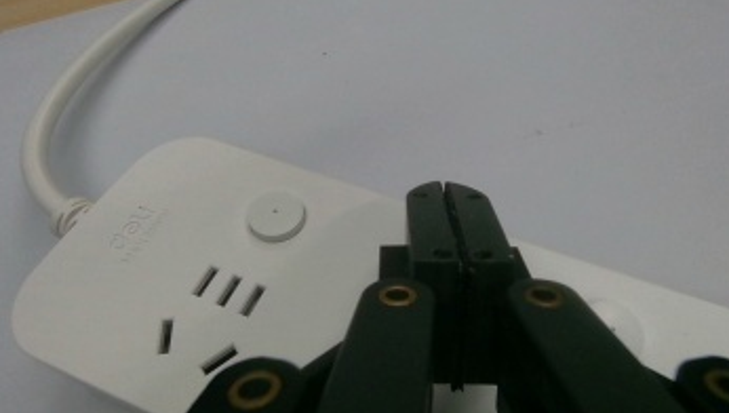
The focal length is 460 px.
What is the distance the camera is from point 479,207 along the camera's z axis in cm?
9.3

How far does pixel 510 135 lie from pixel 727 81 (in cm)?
10.7

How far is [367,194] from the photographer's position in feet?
0.400

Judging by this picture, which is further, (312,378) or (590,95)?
(590,95)

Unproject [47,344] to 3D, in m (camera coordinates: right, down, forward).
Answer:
(-0.067, 0.029, 0.102)

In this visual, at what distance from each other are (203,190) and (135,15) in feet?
0.420

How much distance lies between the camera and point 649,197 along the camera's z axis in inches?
6.11

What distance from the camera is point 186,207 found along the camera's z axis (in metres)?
0.121

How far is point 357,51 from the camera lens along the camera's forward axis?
0.666 feet

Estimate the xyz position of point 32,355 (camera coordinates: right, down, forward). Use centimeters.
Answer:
(-6.9, 3.1, 10.1)

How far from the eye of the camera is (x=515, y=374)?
0.068m

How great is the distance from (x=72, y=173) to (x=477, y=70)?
16.1 centimetres

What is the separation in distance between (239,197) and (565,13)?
0.187m

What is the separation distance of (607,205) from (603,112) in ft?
0.154

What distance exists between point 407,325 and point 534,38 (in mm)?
186

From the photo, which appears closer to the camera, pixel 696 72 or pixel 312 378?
pixel 312 378

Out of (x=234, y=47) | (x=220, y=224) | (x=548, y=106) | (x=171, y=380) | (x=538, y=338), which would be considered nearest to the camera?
(x=538, y=338)

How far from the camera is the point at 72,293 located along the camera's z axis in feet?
0.356

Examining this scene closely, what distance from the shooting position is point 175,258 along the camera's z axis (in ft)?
0.371

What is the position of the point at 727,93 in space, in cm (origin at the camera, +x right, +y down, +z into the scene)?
(15.6, -4.8, 18.3)

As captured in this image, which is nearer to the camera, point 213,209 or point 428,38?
point 213,209

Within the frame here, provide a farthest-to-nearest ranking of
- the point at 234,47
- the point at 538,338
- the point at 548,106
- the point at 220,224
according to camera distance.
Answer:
the point at 234,47 → the point at 548,106 → the point at 220,224 → the point at 538,338

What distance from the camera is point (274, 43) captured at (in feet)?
0.682
